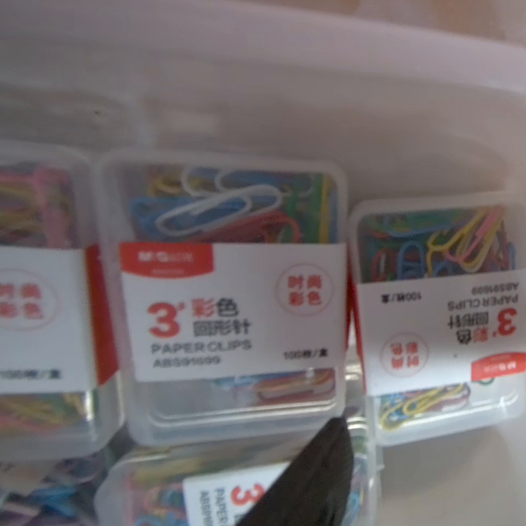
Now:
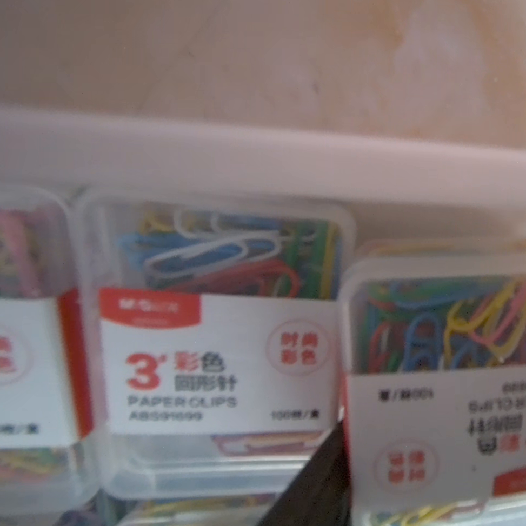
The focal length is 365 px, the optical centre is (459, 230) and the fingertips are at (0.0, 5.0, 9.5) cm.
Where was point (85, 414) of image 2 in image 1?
[104, 361]
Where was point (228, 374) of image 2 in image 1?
[242, 318]
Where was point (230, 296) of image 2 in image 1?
[239, 244]
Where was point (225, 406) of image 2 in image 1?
[241, 349]
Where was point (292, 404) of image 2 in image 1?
[302, 344]
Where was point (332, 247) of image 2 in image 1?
[327, 199]
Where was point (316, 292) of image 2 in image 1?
[316, 239]
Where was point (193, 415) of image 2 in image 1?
[212, 359]
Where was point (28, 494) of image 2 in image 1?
[43, 443]
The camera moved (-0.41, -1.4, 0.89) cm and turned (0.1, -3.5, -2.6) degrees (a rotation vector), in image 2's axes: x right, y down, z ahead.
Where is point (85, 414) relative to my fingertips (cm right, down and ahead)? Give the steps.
Match in image 1: (104, 361)
Lens distortion: small
With the camera's turn undone = (104, 361) rotated by (-0.1, 3.5, 2.6) degrees = (140, 340)
Parallax in y = 340 - 414 = -74 px
Pixels from centre = 340 - 230 = 110 px
Depth = (focal length · move down - pixels from centre · move ahead) / parallax = (365 · (-1.4) - 110 · 0.89) / (-74) = (-511 - 97.9) / (-74) = -608.9 / (-74) = 8.2 cm
Right of the camera ≈ -8.5 cm
Down from the camera ≈ 3.9 cm
From the fingertips = (right, down, depth) - fingertips = (-8.5, 3.9, 8.2) - (0.0, 5.0, 9.5) = (-8.5, -1.1, -1.3) cm
Between the fingers? no
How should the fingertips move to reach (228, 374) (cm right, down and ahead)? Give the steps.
Match in image 1: (242, 318)
Lens distortion: small
With the camera's turn undone = (242, 318) rotated by (-0.1, 3.5, 2.6) degrees = (267, 307)
Parallax in y = 307 - 374 = -67 px
Pixels from centre = 307 - 230 = 77 px
Depth = (focal length · move down - pixels from centre · move ahead) / parallax = (365 · (-1.4) - 77 · 0.89) / (-67) = (-511 - 68.53) / (-67) = -579.53 / (-67) = 8.6 cm
Right of the camera ≈ -5.5 cm
Down from the camera ≈ 3.2 cm
From the fingertips = (right, down, depth) - fingertips = (-5.5, 3.2, 8.6) - (0.0, 5.0, 9.5) = (-5.5, -1.8, -0.9) cm
Between the fingers? no
